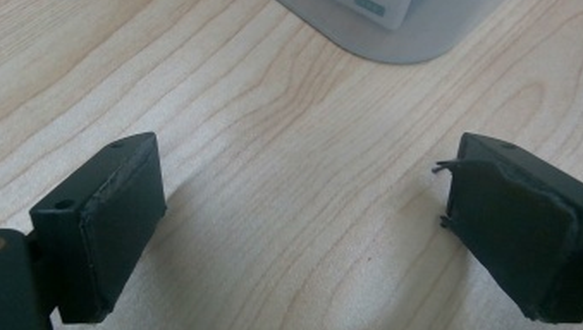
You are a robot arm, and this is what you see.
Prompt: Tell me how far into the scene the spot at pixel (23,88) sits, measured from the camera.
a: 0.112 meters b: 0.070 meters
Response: a

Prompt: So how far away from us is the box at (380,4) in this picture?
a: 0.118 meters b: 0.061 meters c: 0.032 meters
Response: a

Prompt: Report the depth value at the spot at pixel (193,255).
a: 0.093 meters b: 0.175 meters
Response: a

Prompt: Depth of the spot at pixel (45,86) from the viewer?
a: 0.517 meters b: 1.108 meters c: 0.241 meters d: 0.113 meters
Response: d

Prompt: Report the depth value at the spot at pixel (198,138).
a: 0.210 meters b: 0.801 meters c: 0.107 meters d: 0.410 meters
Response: c

